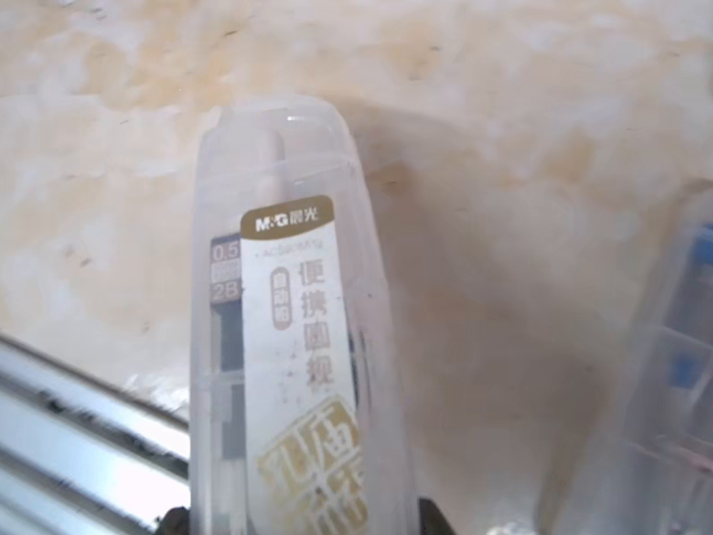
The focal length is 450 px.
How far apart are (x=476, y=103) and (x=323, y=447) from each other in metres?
0.148

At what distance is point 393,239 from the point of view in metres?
0.180

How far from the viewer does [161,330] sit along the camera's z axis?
18.6 cm

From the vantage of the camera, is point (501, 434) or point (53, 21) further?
point (53, 21)

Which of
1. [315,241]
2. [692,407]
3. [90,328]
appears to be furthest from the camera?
[90,328]

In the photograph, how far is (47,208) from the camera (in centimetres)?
20.0

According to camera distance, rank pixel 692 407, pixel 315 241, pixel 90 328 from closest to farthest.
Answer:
pixel 315 241 < pixel 692 407 < pixel 90 328

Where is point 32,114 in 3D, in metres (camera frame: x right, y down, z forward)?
(-0.162, -0.071, 0.208)

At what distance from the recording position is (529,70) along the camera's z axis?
18.3 cm

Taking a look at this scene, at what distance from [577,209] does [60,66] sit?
0.239 meters

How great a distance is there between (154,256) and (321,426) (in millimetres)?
147

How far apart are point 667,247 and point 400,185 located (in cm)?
9.2

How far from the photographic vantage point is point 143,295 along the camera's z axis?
0.189 meters

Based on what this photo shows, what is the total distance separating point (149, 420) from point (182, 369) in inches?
1.02

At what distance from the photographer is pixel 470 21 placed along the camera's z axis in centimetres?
18.8

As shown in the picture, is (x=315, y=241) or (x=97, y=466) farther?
(x=97, y=466)

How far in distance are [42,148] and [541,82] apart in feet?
0.732

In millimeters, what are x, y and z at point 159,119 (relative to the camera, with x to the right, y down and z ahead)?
(-91, -63, 199)

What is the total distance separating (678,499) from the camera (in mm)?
155

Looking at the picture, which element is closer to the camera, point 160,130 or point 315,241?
point 315,241

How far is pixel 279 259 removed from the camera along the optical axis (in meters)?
0.086

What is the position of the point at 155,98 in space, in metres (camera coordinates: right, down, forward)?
(-0.094, -0.073, 0.201)

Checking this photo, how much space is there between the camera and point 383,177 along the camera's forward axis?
0.183 m
